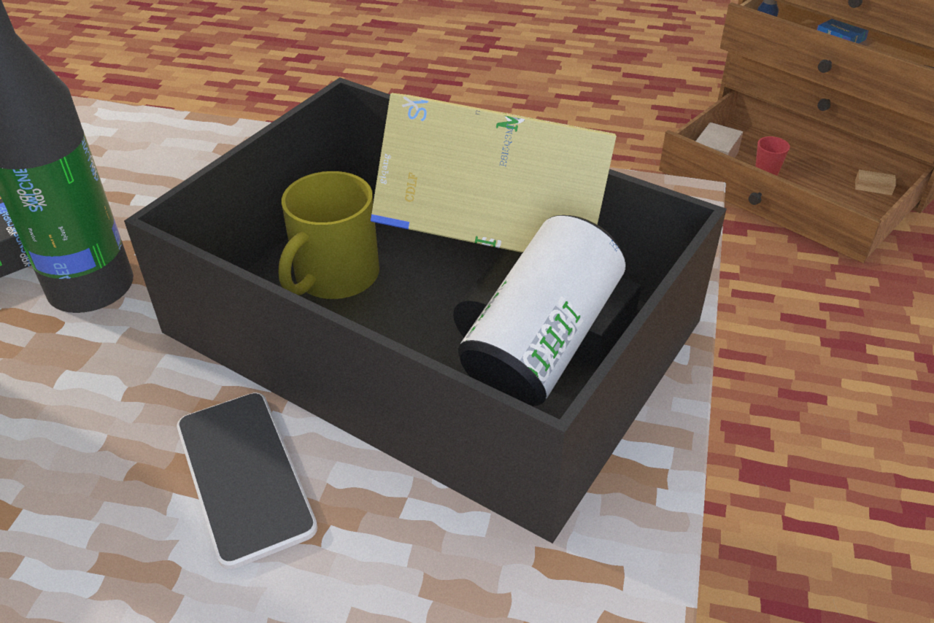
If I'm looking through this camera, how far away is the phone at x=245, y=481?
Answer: Close to 64.0 cm.
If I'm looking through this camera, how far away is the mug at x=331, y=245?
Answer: About 74.6 cm.
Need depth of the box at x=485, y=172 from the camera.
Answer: It's 65.2 cm away.
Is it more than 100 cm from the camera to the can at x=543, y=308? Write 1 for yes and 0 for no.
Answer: 0
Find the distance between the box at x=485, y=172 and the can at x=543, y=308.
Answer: I get 13.6 cm.
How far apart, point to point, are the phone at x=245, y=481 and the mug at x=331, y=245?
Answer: About 21.1 cm apart.
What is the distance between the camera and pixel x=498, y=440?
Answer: Maybe 57.2 cm.
